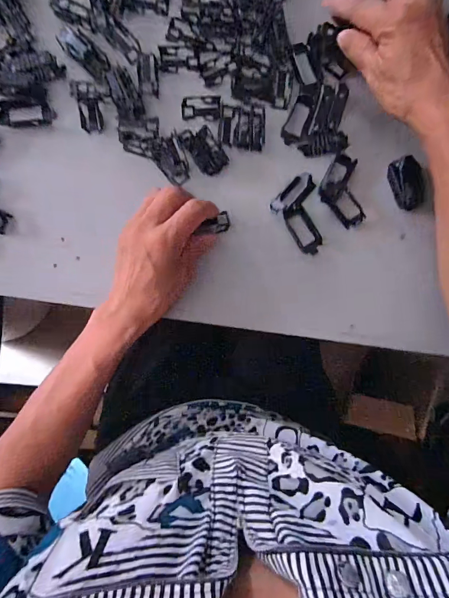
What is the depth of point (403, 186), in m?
0.329
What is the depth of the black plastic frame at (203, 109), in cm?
32.7
